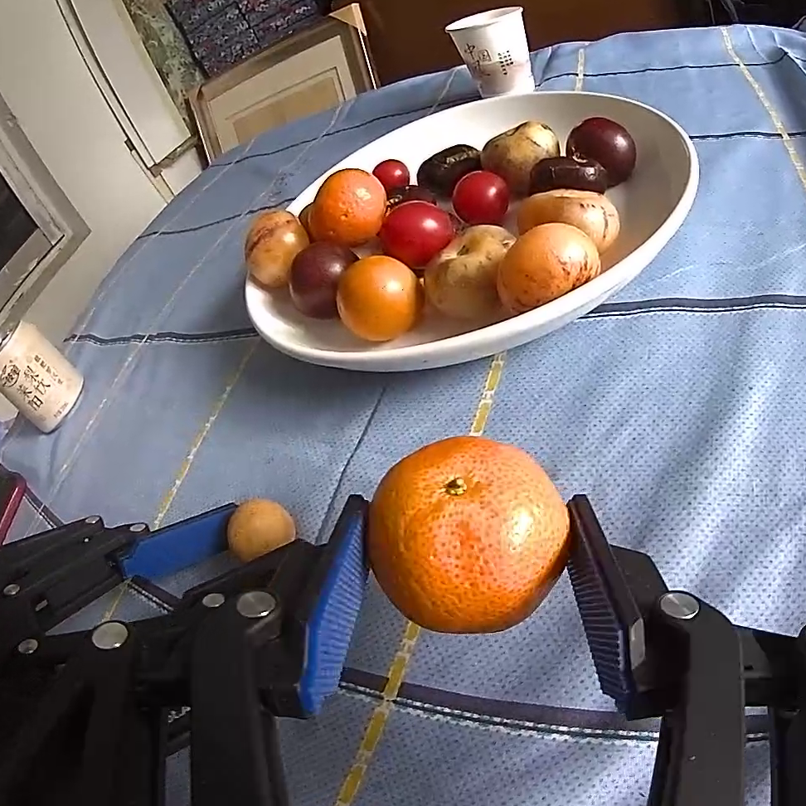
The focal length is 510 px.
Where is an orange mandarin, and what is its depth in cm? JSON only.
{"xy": [468, 533], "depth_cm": 10.1}
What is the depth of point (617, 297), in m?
0.219
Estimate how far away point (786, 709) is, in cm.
5.5
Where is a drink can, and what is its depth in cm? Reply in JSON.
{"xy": [36, 378], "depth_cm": 30.2}
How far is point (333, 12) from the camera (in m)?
1.051
